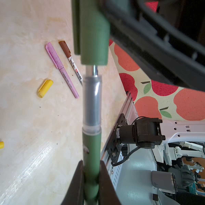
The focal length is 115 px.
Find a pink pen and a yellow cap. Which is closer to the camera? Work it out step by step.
Pink pen: pixel (62, 70), depth ≈ 27.5 cm
Yellow cap: pixel (45, 88), depth ≈ 22.7 cm
Compare the depths: 22.7 < 27.5
Closer to the camera: yellow cap
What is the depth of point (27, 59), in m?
0.219
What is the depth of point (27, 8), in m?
0.240
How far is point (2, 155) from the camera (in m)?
0.162
